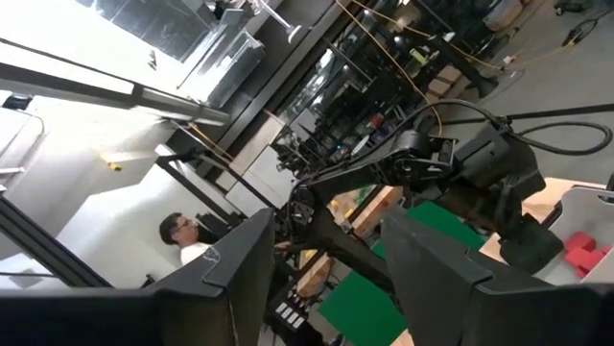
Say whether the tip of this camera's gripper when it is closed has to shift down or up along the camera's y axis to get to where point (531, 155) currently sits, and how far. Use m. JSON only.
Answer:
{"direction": "up", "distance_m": 0.039}

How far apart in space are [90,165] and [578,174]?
457.5 centimetres

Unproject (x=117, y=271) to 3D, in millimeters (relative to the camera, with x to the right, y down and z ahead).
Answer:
(-2659, 1413, 4370)

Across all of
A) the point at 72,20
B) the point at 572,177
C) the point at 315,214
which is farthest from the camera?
the point at 572,177

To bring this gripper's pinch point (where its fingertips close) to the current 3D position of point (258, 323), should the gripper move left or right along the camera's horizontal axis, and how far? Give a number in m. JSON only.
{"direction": "left", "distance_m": 0.023}

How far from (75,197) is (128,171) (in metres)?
0.840

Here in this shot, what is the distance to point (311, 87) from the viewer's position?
4585 millimetres

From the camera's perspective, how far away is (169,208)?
4.396m

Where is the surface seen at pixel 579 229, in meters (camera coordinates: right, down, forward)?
(0.482, 0.101, 0.540)

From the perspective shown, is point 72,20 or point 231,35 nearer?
point 72,20

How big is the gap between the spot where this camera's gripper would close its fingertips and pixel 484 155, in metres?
0.337

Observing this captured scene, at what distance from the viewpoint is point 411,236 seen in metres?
0.084

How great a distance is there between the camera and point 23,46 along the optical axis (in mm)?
1188

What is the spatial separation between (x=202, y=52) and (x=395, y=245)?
11.895 ft

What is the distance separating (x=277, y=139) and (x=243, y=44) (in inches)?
54.68

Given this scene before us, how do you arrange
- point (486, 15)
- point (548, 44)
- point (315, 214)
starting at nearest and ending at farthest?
point (315, 214) → point (548, 44) → point (486, 15)

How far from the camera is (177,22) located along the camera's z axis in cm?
242.0

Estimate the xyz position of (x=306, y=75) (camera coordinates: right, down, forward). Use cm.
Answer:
(1.6, -141.3, 458.9)

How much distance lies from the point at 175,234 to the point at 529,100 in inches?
131.53

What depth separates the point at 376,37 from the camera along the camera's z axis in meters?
4.436

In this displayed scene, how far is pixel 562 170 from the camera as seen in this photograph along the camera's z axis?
6.711 feet

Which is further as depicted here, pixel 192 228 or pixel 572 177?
pixel 192 228

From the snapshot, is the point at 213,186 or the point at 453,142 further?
the point at 213,186

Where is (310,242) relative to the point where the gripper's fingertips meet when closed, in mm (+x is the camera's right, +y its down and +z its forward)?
(-2, 110, 457)

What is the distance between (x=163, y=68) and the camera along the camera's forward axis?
2.883 meters

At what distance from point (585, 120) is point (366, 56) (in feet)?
9.472

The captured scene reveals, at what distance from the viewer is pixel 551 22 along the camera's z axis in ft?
12.131
